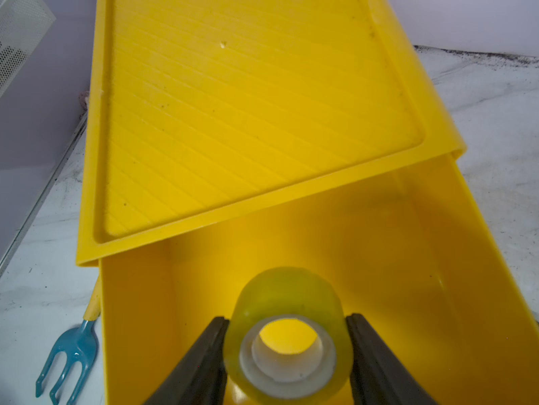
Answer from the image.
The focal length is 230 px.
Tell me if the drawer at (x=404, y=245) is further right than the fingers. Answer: Yes.
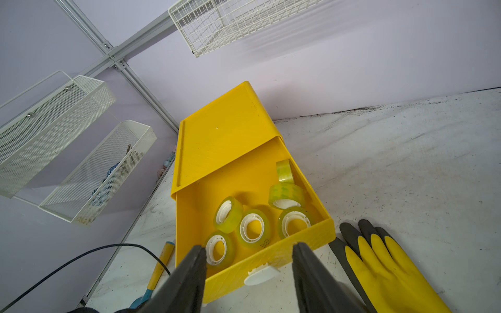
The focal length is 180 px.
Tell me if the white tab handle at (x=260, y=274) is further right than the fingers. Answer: Yes.
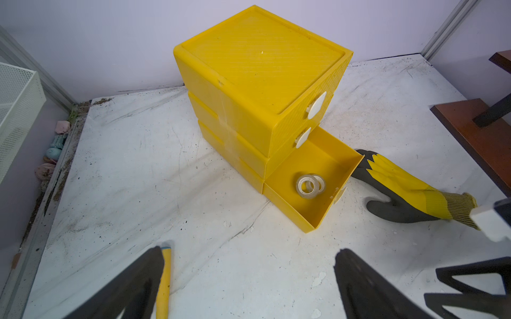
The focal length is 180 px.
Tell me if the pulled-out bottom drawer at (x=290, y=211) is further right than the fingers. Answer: Yes.
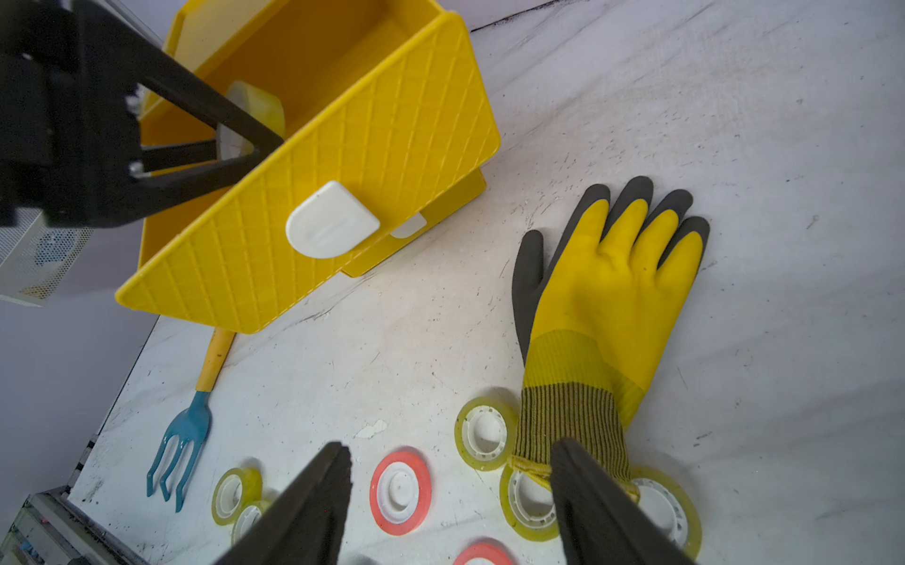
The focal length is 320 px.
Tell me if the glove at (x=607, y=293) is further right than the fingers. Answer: Yes.
